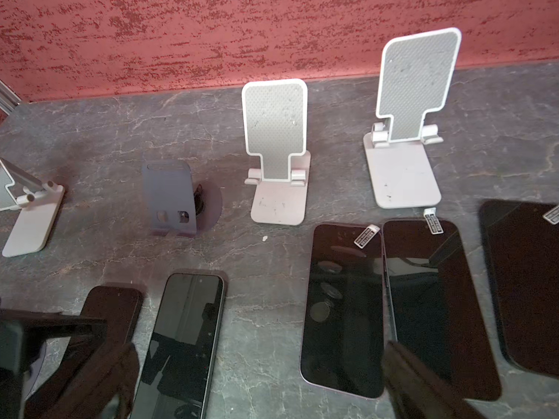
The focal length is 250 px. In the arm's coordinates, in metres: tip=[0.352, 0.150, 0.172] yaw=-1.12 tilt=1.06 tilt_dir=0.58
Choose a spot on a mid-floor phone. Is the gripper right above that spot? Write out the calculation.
Mid-floor phone: pixel (175, 376)
Spot straight below the gripper: (297, 380)
Gap right in the image ~ -0.115 m
Gap up in the image ~ 0.002 m
Image right, in the arm's axes = (cos(yaw), sin(yaw)) = (cos(-1.12), sin(-1.12)) = (0.436, -0.900)
Image up, in the arm's axes = (-sin(yaw), cos(yaw)) = (0.900, 0.436)
Move = gap right * image right + gap up * image up = -0.115 * (0.436, -0.900) + 0.002 * (0.900, 0.436) = (-0.048, 0.104) m
New position = tip + move = (0.352, 0.150) + (-0.048, 0.104) = (0.304, 0.254) m
Length of the move = sqrt((-0.048)**2 + 0.104**2) = 0.115 m
Lined up (within 0.02 m)? 0.115 >= 0.02, so no
